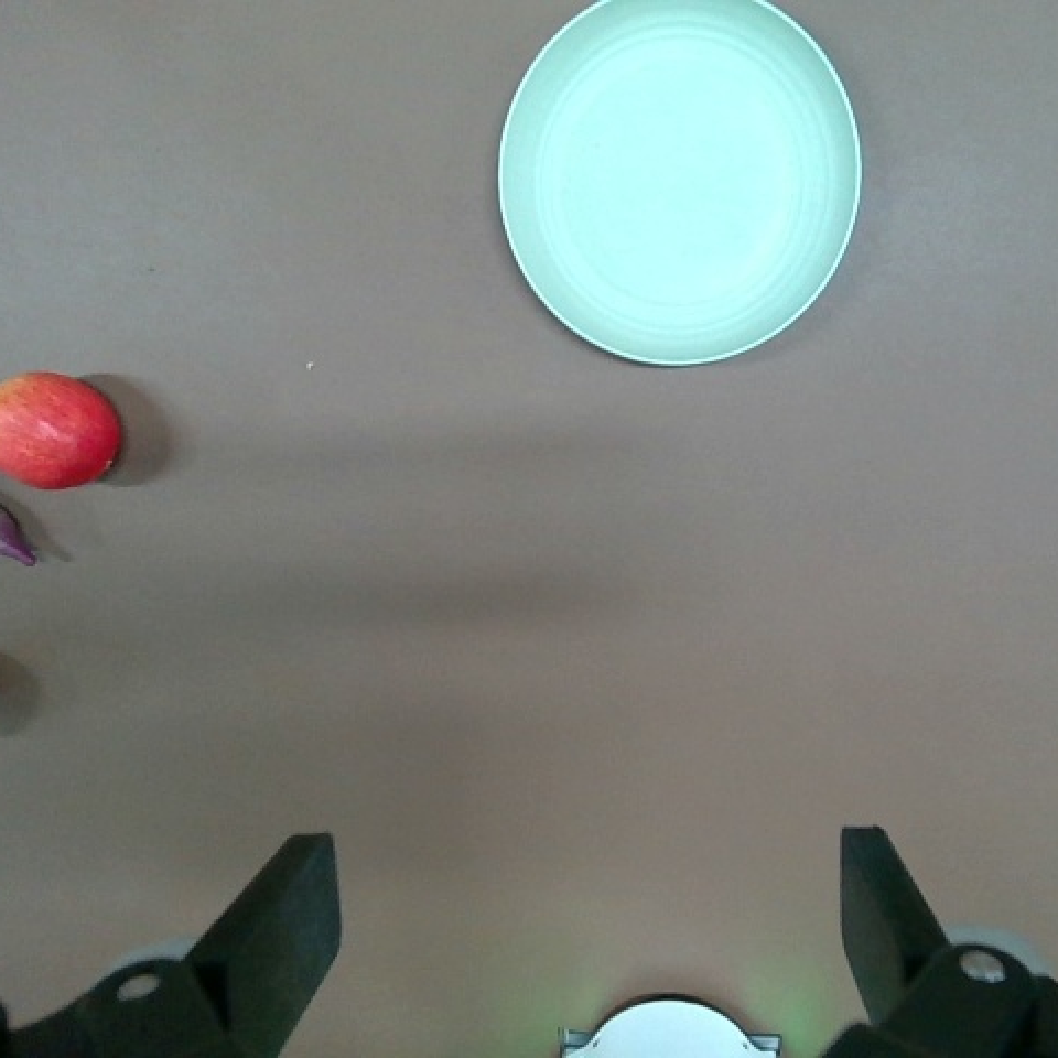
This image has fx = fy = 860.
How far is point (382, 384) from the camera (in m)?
0.59
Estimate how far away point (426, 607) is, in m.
0.62
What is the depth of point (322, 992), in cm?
71.1
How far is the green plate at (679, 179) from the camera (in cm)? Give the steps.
Real size ≈ 22.6 cm
Opposite edges: (499, 184), (860, 184)
Size in the image = 860 - 499 = 361 px
Depth = focal length * real size / size in the image = 860 * 22.6 / 361 = 53.8 cm
